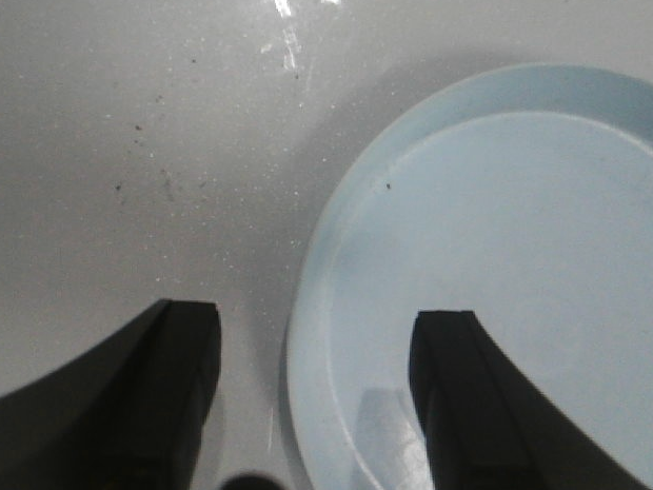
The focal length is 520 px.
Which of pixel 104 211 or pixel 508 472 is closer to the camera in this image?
pixel 508 472

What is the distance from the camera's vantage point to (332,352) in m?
0.176

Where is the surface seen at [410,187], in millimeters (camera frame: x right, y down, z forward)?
(29, -20, 181)

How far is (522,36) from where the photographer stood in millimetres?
188

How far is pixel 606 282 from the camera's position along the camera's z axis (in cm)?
19.0

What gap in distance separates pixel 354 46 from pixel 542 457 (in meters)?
0.147

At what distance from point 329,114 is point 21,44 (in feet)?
0.335

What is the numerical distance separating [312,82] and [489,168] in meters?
0.070

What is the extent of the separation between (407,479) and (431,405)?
96 mm

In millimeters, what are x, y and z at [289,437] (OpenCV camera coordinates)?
(-12, 64, 174)

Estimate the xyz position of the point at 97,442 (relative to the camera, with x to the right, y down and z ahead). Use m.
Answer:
(-0.032, 0.028, 0.074)

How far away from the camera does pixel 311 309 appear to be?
0.175 meters

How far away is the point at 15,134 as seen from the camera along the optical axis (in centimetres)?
16.5

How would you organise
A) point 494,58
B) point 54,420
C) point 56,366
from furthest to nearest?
point 494,58
point 56,366
point 54,420

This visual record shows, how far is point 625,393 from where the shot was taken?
19.0 cm

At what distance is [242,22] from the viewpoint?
0.575ft

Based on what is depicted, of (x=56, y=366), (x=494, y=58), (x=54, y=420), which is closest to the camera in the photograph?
(x=54, y=420)

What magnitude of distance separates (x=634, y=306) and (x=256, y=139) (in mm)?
149

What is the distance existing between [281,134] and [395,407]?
0.101 meters

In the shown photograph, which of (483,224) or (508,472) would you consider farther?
(483,224)

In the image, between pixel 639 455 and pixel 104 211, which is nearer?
pixel 104 211

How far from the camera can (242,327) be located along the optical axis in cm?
17.3

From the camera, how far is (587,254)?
0.189 metres
